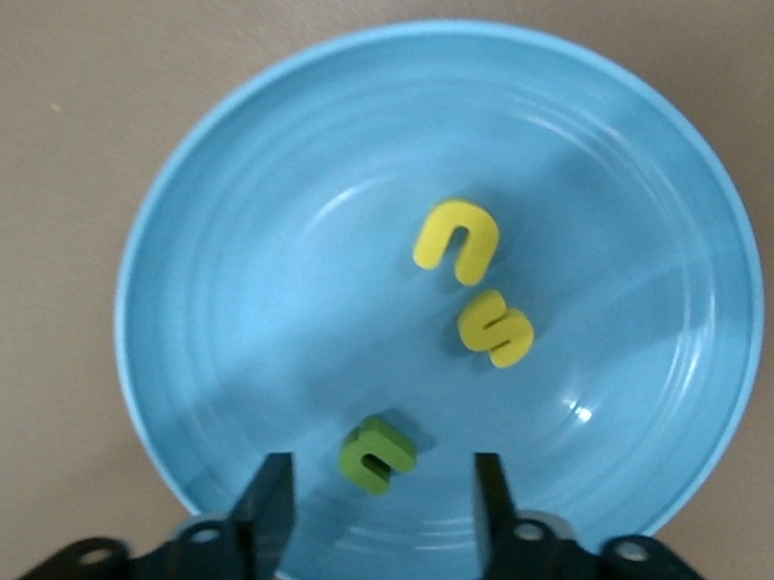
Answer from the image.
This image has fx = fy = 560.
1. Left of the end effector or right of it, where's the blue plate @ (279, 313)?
Left.
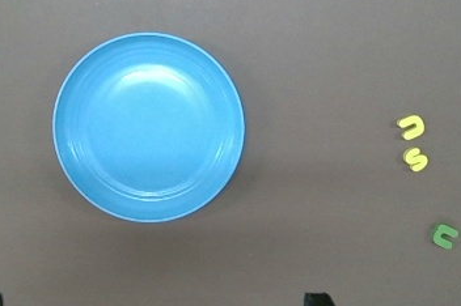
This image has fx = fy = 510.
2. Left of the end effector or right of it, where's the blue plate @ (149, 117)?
Left.
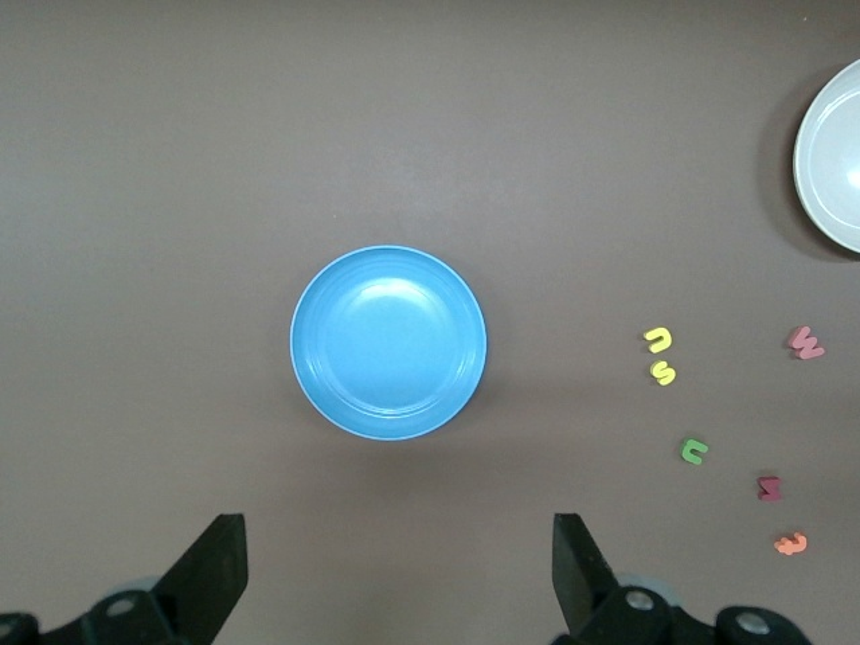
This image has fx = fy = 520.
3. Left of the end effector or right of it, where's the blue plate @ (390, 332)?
Left.
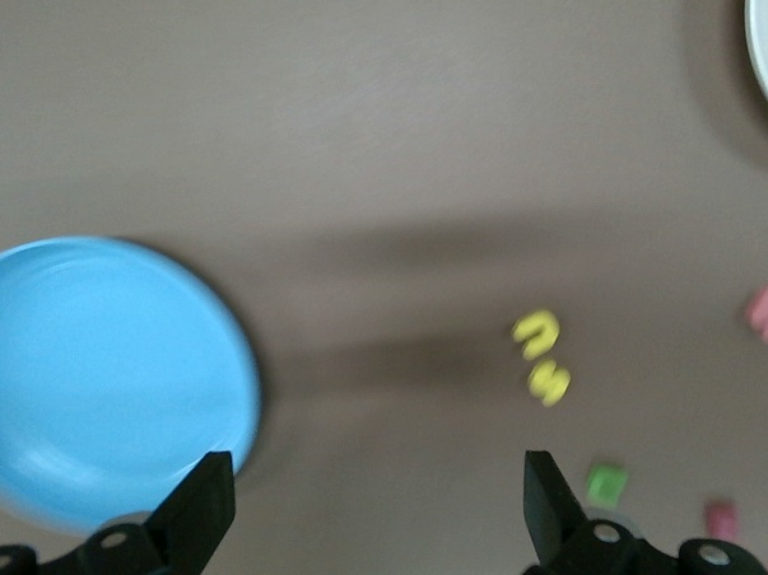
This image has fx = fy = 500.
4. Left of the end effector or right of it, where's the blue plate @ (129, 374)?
Left.
